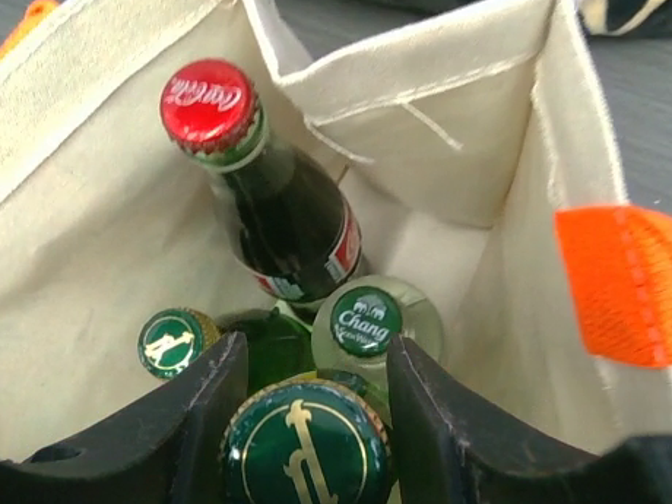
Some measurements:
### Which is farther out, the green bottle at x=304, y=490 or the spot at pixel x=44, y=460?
the green bottle at x=304, y=490

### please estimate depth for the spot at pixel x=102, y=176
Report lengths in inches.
about 8.5 in

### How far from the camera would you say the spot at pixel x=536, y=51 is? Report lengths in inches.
about 6.3 in

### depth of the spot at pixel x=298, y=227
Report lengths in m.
about 0.220 m

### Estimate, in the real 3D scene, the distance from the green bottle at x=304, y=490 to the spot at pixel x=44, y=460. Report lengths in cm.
about 4.5 cm

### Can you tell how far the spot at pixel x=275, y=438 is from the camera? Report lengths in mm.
about 100 mm

